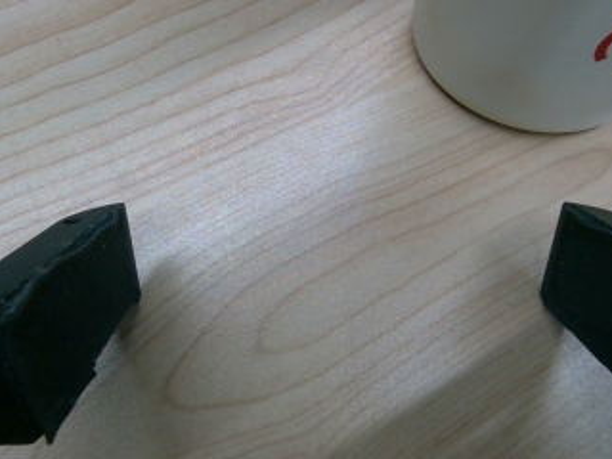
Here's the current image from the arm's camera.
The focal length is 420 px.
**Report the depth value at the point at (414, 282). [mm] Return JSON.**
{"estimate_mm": 98}

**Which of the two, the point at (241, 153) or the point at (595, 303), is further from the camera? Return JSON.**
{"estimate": "point at (241, 153)"}

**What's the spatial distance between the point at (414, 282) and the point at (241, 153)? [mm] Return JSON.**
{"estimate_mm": 55}

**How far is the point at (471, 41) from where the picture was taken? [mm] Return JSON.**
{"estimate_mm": 96}

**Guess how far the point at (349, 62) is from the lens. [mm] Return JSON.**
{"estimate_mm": 121}

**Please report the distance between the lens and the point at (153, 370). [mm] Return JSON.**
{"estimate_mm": 91}

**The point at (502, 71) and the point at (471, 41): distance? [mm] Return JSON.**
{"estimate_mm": 10}

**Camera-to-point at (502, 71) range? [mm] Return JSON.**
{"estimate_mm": 96}

